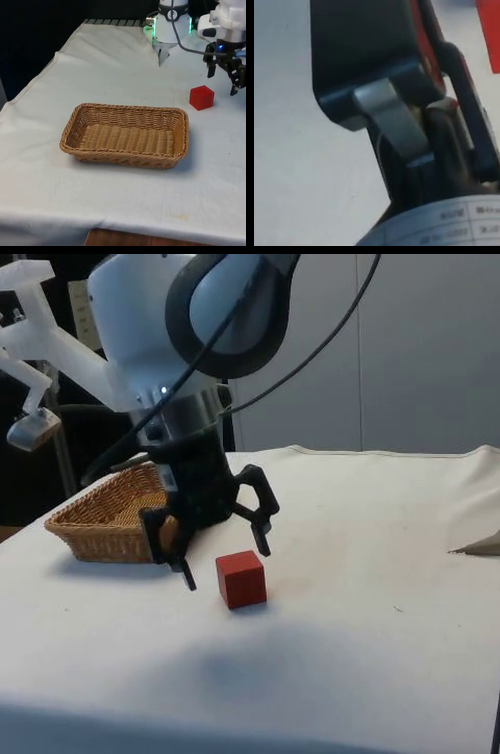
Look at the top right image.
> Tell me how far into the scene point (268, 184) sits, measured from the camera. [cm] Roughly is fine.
Looks like 47 centimeters.
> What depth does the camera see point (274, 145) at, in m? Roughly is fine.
Estimated at 0.43 meters.
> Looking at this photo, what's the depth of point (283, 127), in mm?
Approximately 408 millimeters.
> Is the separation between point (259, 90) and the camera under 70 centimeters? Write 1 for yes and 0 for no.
1
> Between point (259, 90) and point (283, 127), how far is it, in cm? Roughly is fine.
4 centimeters
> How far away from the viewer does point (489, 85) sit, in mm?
I'd estimate 371 millimeters.
